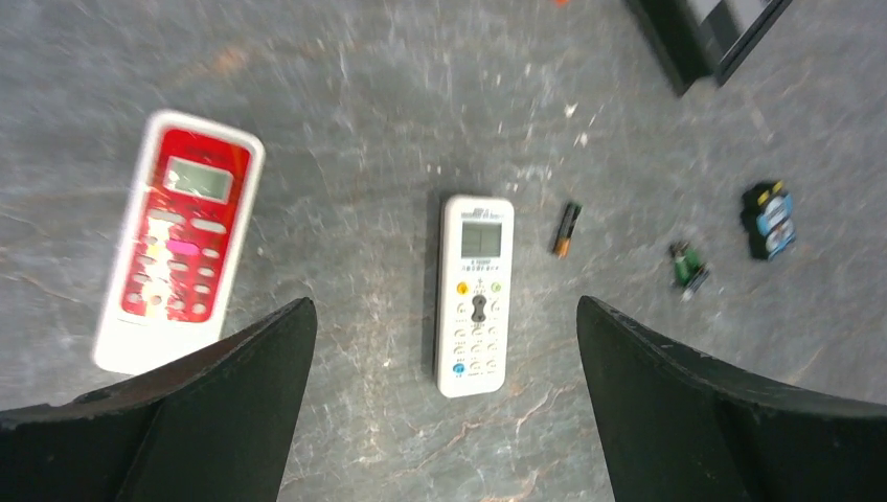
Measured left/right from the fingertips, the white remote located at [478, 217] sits 2.1 centimetres right.
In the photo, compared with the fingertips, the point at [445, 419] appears lower.
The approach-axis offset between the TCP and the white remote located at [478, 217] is 12.1 centimetres.
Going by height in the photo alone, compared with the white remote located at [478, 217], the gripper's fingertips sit lower.
